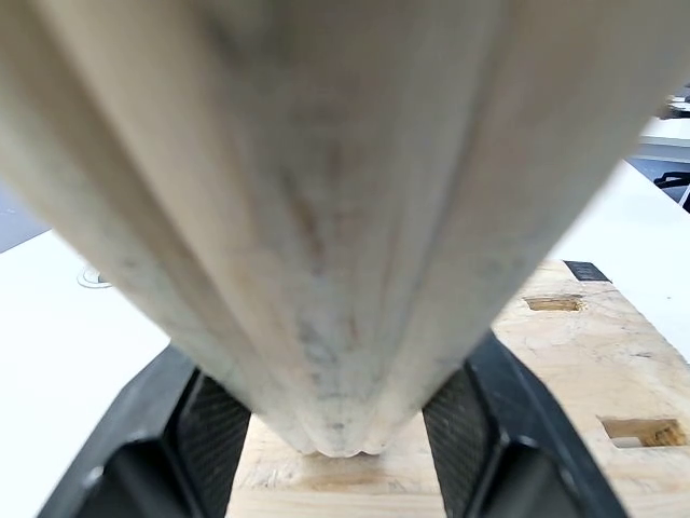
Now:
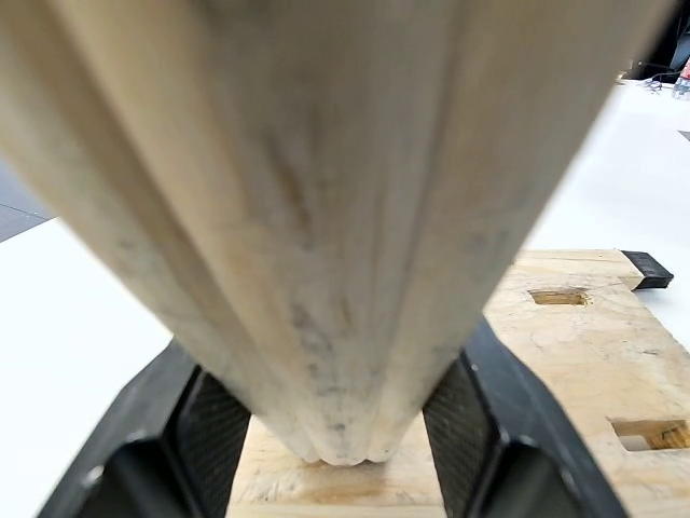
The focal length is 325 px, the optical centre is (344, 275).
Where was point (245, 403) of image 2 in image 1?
on the gripper
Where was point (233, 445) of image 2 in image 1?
on the gripper
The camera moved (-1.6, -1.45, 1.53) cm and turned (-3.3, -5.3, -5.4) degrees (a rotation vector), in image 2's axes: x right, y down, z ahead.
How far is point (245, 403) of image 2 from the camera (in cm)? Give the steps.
Match in image 1: it moves with the camera, so can't triangulate
Depth by eye ≈ 7.0 cm
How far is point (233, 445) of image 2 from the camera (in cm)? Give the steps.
Match in image 1: it moves with the camera, so can't triangulate
Depth by eye ≈ 6.9 cm
